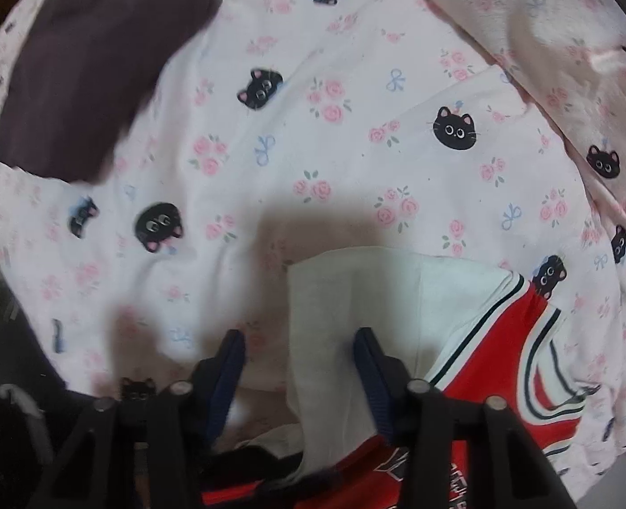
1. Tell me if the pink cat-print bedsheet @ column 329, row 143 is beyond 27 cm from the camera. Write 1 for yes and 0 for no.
0
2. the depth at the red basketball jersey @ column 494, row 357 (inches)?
5.8 in
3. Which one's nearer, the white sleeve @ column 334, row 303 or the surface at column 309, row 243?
the white sleeve @ column 334, row 303
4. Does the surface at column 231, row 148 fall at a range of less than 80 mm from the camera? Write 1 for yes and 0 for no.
0
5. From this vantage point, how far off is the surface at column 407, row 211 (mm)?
156 mm
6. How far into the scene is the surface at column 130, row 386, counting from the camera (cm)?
14.5 cm
